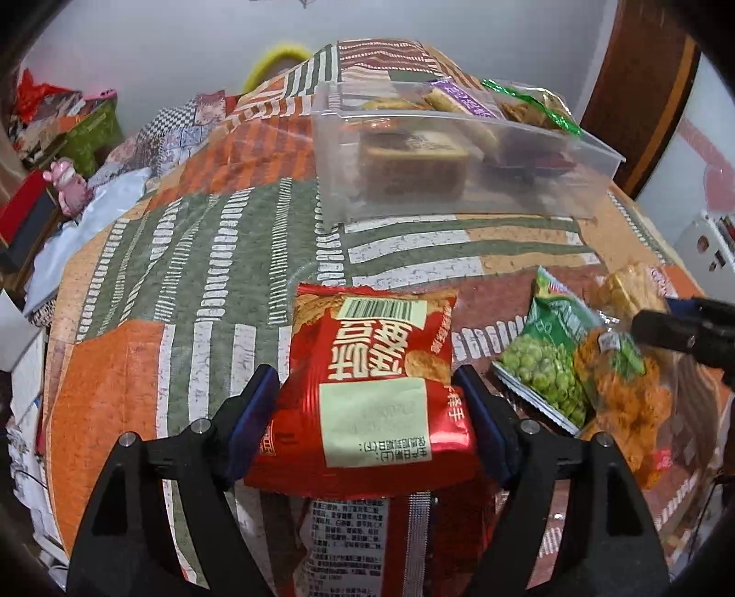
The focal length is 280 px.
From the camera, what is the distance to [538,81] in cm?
124.3

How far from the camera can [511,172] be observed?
16.3 centimetres

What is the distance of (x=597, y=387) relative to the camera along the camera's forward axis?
0.304ft

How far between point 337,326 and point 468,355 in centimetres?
6.4

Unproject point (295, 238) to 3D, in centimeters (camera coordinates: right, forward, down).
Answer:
(-4.7, 17.2, -3.7)

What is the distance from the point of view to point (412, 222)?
17.8 cm

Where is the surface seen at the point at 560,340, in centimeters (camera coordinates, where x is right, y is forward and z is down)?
(9.2, 11.1, 2.1)

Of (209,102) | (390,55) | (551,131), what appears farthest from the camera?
(209,102)

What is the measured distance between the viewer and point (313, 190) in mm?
201

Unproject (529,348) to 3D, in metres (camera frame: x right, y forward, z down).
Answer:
(0.073, 0.112, 0.023)

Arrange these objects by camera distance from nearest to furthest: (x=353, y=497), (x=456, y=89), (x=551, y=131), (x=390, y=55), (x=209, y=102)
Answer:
(x=353, y=497), (x=551, y=131), (x=456, y=89), (x=390, y=55), (x=209, y=102)

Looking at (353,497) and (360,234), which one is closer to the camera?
(353,497)

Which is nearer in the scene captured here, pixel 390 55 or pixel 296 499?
pixel 296 499

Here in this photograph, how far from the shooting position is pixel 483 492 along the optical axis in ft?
0.290

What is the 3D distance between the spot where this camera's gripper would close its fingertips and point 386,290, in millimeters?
44

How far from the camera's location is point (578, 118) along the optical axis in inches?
57.54

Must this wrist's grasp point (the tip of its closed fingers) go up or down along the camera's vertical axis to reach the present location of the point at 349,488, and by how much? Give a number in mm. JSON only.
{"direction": "down", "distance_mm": 30}

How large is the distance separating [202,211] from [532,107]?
0.258 metres

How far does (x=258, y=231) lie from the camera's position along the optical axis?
17.4 centimetres

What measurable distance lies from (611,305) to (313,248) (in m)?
0.202

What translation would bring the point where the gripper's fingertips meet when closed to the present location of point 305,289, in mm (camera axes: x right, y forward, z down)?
(-32, 12, -38)

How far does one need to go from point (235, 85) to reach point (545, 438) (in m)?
1.654

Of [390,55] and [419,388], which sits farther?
[390,55]

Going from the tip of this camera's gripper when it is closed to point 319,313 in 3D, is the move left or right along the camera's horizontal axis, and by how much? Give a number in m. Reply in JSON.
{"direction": "left", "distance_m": 0.020}

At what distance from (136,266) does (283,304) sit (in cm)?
12.9

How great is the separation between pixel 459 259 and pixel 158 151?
914mm

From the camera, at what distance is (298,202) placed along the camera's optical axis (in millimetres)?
192
